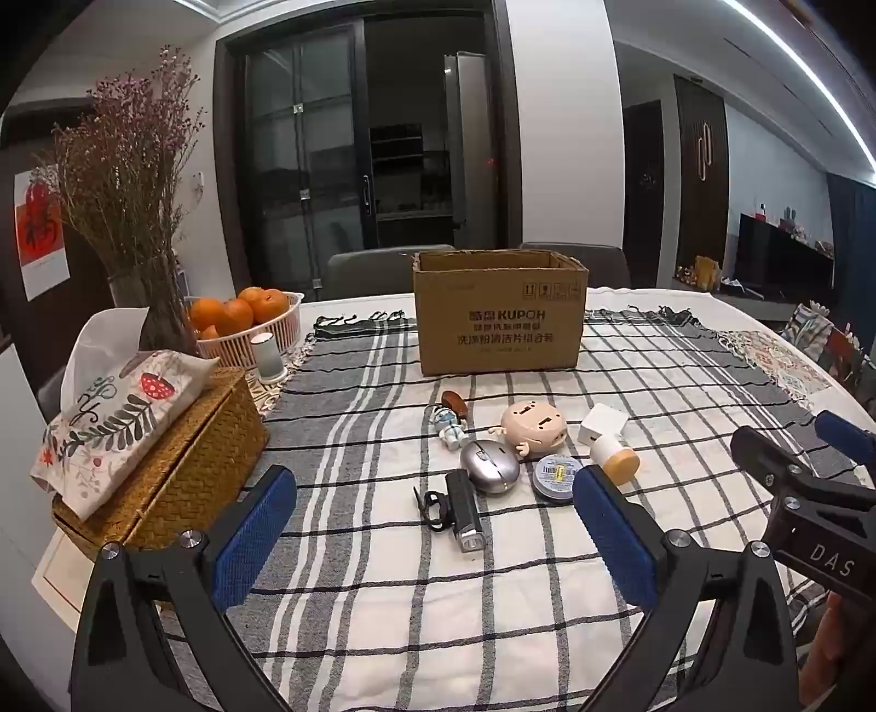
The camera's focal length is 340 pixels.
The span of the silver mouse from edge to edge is 5.1 cm.
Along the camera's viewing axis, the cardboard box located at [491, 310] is 42.6 cm out.
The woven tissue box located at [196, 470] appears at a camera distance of 22.9 cm.
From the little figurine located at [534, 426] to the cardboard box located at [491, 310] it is 17.3 cm.
